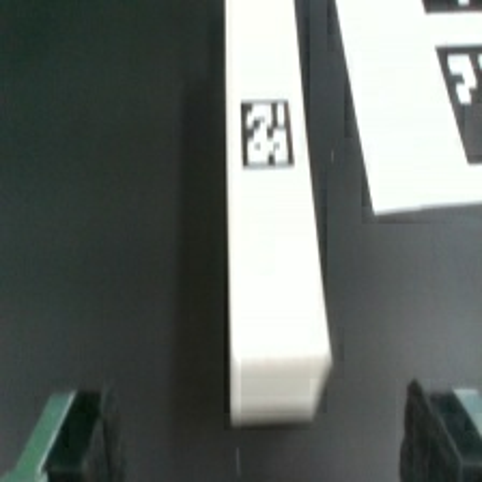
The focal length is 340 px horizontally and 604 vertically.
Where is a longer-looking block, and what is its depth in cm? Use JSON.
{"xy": [278, 328], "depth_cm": 10.4}
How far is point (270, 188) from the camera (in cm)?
11.7
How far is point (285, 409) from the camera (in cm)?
12.1
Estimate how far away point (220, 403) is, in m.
0.128
